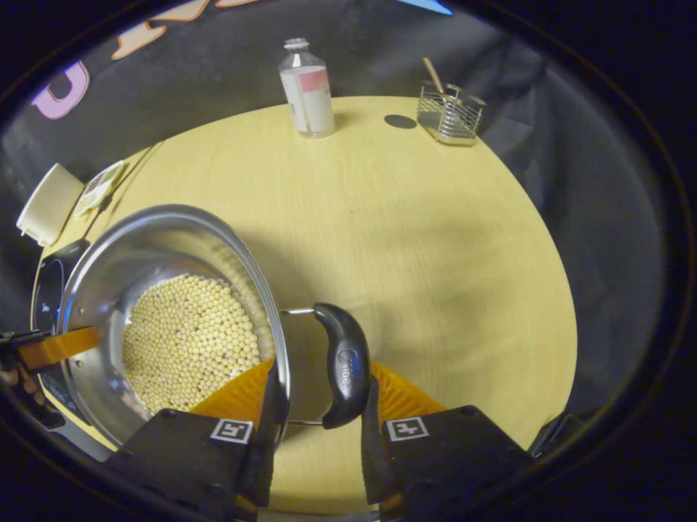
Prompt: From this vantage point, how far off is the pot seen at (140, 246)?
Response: 15.8 centimeters

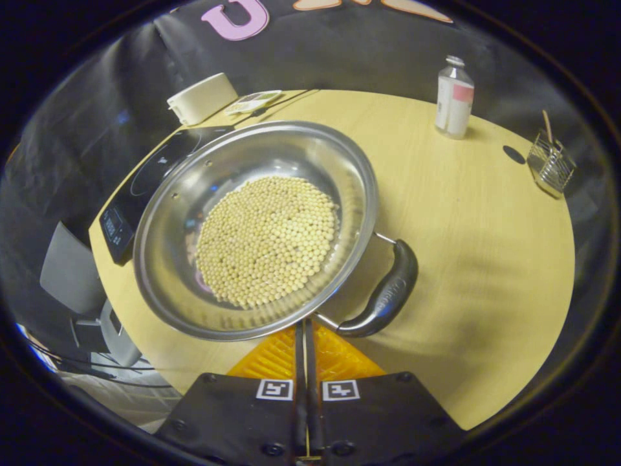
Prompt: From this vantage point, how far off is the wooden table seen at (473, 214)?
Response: 20.4 centimeters

